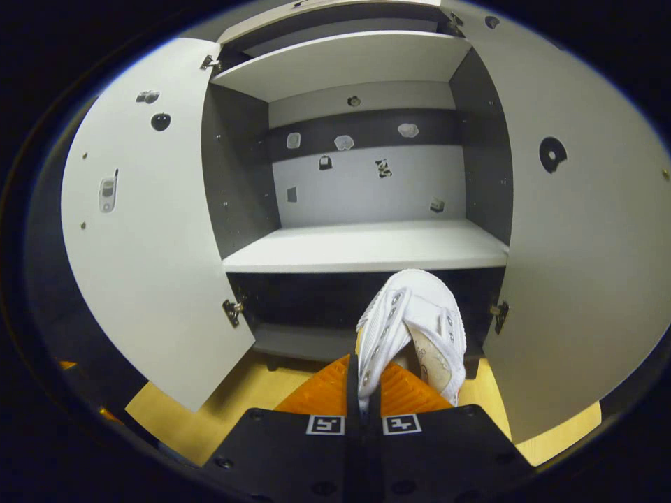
which one is more distant the spot at pixel (518, 184) or the spot at pixel (345, 186)
a. the spot at pixel (345, 186)
b. the spot at pixel (518, 184)
a. the spot at pixel (345, 186)
camera to the spot at pixel (244, 275) distance pls
a. 17 inches
b. 25 inches
a. 17 inches
For this image, determine the depth of the spot at pixel (256, 389).
a. 28 inches
b. 16 inches
b. 16 inches
what depth is the spot at pixel (352, 99) at
a. 8 inches
b. 17 inches
b. 17 inches
